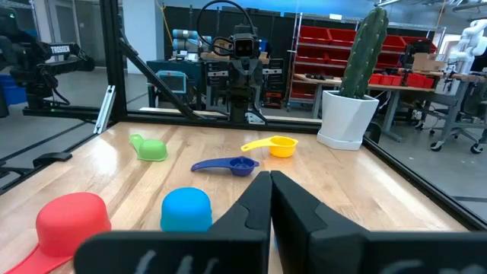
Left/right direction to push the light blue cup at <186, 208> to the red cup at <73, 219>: left.
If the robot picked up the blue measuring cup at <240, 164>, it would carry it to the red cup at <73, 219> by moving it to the left in the frame.
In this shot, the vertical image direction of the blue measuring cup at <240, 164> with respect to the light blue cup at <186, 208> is up.
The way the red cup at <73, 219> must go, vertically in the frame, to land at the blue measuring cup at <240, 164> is up.
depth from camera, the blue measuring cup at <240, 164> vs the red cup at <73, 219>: farther
